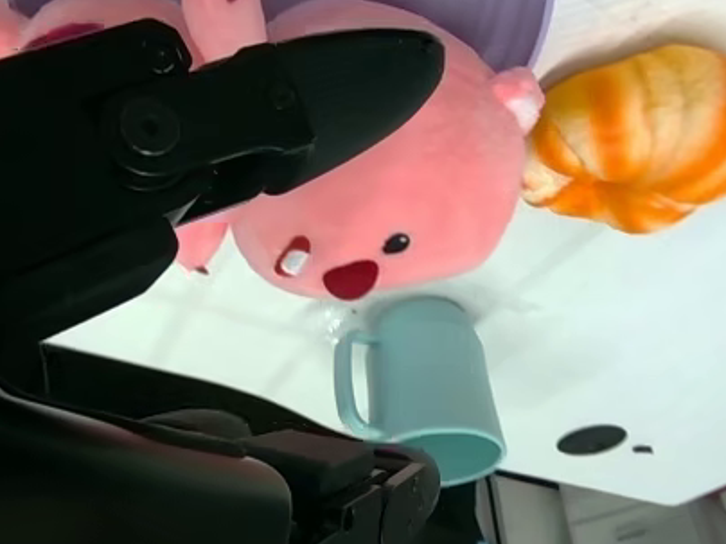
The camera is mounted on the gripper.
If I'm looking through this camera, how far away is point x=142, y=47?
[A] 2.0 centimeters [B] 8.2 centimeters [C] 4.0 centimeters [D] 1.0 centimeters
B
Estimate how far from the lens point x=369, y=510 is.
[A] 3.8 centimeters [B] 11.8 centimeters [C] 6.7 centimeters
B
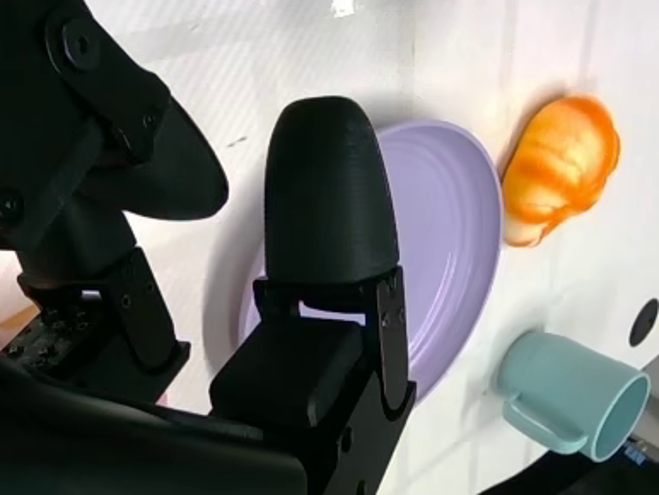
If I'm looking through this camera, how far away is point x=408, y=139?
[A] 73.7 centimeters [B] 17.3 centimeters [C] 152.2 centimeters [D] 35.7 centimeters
D
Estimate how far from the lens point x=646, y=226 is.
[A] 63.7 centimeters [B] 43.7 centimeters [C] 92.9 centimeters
A
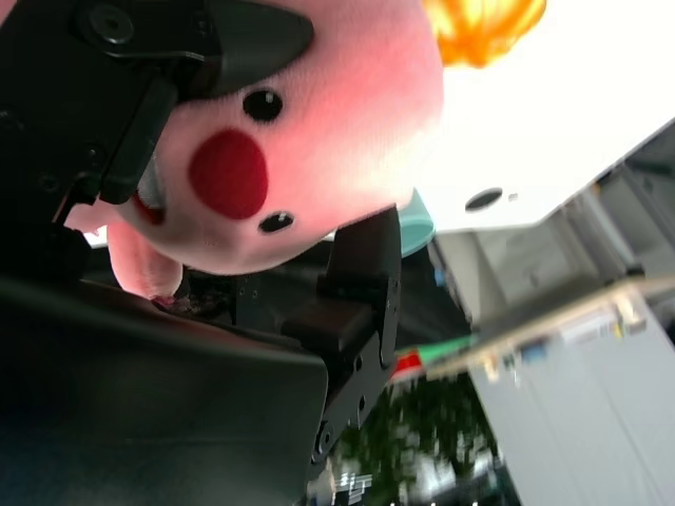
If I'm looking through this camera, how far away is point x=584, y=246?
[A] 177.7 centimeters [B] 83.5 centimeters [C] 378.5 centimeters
A
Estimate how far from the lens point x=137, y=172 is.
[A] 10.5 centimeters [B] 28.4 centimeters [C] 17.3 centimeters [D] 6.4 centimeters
D
